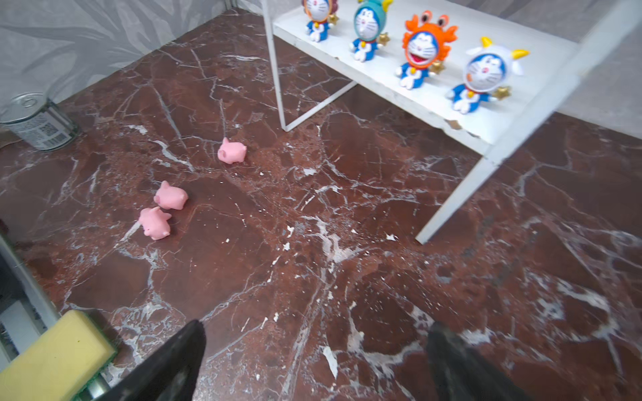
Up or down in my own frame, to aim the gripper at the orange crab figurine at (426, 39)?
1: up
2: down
1
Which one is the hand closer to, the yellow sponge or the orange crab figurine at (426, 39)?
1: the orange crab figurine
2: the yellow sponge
1
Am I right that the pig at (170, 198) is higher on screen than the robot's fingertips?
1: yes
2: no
1
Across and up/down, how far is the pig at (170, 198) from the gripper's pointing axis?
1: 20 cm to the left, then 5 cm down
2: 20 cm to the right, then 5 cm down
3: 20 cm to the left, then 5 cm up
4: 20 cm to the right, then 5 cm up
1
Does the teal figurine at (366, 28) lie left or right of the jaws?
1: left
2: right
2
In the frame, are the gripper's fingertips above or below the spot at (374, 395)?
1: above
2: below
1
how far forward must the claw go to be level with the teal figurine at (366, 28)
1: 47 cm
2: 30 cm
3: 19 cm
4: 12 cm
3
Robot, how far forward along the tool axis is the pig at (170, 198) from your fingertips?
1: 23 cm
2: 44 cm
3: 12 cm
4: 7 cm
1
